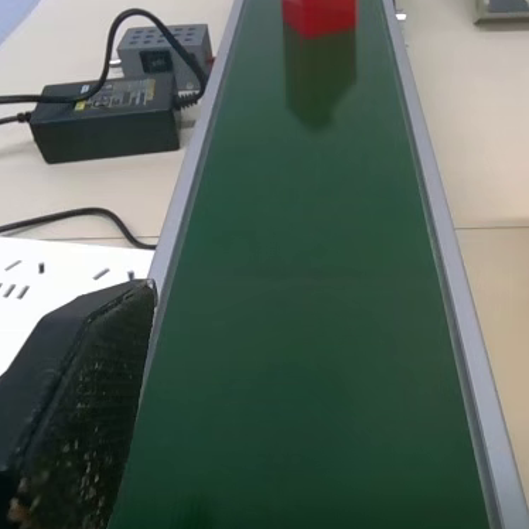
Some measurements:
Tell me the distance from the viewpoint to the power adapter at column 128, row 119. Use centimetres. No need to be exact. About 35cm.
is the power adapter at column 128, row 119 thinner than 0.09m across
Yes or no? yes
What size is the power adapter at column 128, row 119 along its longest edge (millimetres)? Around 91mm, longest side.
